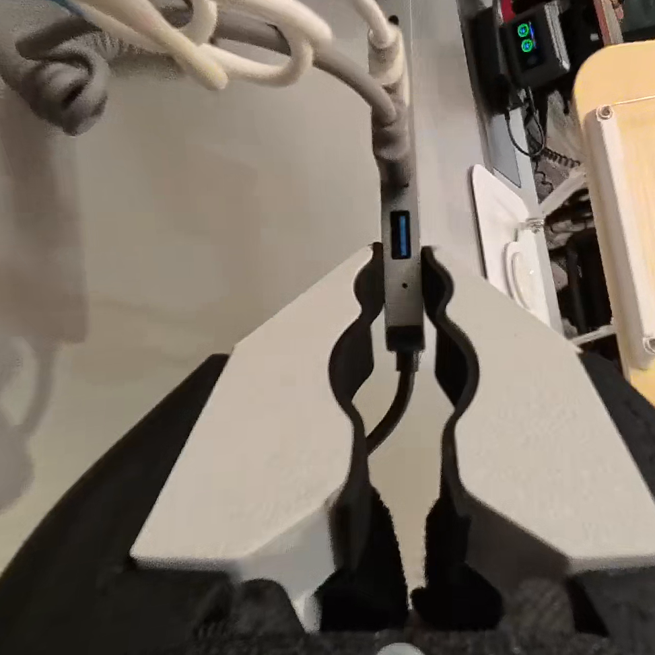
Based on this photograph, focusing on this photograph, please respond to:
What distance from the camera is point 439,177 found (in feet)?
1.47

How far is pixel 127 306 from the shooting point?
0.21 meters

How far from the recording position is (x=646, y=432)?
0.07m

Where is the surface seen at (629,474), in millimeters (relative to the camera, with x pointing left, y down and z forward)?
(-41, 20, 68)

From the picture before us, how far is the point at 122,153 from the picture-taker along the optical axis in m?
0.22

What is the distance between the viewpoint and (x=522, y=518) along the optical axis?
0.07m

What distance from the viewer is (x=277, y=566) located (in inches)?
2.70

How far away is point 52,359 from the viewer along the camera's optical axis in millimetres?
188

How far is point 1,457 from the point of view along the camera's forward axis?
0.17 metres

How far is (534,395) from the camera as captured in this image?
0.08 meters

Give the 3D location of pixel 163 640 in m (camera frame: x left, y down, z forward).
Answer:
(0.016, 0.032, 0.061)
